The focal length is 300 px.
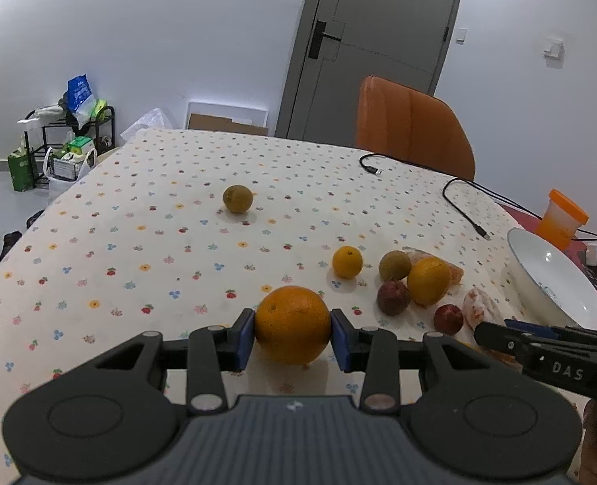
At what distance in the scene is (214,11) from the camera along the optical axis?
45.82 inches

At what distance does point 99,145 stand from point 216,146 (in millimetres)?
1436

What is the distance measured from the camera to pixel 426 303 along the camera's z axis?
0.21 metres

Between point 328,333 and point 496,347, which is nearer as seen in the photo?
point 328,333

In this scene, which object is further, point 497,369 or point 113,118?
point 113,118

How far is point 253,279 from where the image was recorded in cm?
20.8

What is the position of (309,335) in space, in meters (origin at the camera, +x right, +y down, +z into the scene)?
(0.005, 0.041, 0.127)

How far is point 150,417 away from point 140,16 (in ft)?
6.06

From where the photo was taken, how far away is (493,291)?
0.26 metres

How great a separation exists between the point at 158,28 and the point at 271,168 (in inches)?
59.59

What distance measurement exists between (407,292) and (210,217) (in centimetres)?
17.7

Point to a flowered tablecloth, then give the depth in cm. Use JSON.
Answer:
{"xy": [137, 226], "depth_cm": 22.2}

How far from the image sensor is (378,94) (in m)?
0.57

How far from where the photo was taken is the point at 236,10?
118.0cm

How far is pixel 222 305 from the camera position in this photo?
182mm

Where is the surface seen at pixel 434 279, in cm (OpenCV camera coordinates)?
(10.3, 2.8, 20.7)

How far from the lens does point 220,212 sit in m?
0.27
